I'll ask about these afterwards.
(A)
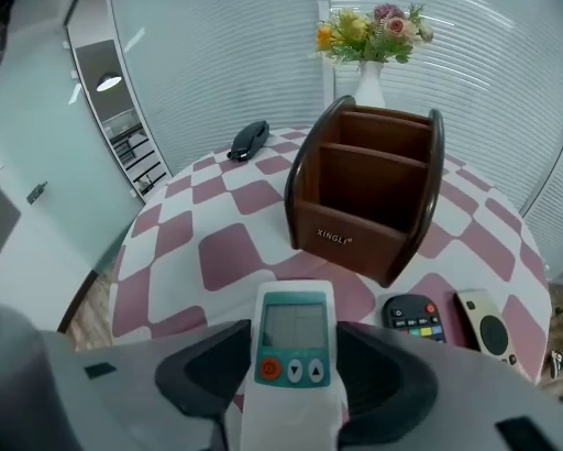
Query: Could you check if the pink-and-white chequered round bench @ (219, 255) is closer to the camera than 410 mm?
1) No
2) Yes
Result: 2) Yes
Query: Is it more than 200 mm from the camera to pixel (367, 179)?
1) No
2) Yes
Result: 1) No
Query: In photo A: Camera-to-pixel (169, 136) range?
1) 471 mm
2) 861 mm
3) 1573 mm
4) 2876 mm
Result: 2) 861 mm
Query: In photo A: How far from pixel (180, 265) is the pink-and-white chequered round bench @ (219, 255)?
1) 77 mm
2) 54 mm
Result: 2) 54 mm
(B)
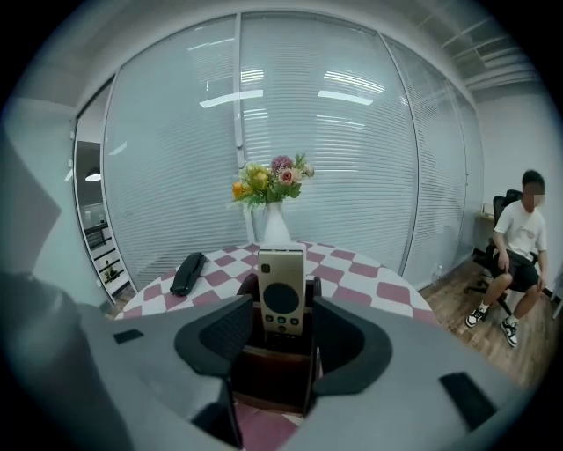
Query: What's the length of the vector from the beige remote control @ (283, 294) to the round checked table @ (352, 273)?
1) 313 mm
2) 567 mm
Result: 1) 313 mm
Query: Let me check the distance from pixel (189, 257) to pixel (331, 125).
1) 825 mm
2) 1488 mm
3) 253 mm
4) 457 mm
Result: 1) 825 mm
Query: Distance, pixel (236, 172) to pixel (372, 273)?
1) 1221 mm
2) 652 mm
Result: 2) 652 mm
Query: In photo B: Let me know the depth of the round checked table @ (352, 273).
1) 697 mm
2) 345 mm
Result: 2) 345 mm
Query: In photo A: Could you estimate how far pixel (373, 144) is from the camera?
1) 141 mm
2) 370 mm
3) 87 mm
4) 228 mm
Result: 1) 141 mm
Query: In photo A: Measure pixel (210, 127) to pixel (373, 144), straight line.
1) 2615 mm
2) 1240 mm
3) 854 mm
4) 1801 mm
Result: 3) 854 mm
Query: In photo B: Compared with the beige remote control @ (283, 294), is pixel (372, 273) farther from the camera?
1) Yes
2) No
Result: 1) Yes
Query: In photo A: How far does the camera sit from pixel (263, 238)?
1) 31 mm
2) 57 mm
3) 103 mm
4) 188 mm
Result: 4) 188 mm
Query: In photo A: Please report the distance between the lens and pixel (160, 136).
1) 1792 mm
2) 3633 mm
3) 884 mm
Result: 3) 884 mm
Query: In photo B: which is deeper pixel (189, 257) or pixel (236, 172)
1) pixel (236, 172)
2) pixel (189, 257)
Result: 1) pixel (236, 172)
